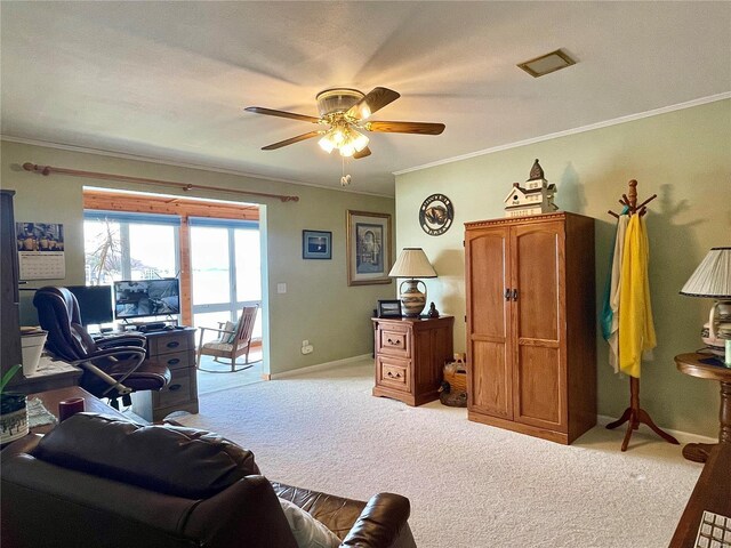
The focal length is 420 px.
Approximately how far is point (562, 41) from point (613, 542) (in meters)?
2.39

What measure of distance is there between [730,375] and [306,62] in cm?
286

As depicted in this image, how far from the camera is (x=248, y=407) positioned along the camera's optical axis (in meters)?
4.01

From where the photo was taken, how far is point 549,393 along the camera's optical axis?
10.2 ft

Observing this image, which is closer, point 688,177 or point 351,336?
point 688,177

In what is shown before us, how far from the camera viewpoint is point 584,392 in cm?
323

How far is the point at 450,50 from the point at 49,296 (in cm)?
275

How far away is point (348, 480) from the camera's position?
8.44 feet

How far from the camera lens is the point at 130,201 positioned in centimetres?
575

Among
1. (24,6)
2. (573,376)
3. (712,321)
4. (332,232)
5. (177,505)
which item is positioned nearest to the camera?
(177,505)

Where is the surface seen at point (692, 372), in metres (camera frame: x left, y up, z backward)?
(-1.91, -0.58, -2.46)

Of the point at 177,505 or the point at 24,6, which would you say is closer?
the point at 177,505

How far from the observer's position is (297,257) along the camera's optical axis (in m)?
5.28

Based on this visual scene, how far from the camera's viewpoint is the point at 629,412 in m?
3.05

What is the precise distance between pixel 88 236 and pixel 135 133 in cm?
288

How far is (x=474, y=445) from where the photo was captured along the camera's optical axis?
3.03 metres

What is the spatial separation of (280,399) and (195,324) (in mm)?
2939

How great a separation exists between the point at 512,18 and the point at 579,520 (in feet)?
7.96

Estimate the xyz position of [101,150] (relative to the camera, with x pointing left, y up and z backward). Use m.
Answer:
(2.33, 1.09, -3.71)

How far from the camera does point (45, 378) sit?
2164mm

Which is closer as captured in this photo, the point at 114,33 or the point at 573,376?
the point at 114,33

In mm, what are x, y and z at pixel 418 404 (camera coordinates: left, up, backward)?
(-503, -1238, -3982)

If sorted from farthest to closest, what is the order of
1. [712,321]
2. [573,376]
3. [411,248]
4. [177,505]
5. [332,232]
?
[332,232]
[411,248]
[573,376]
[712,321]
[177,505]
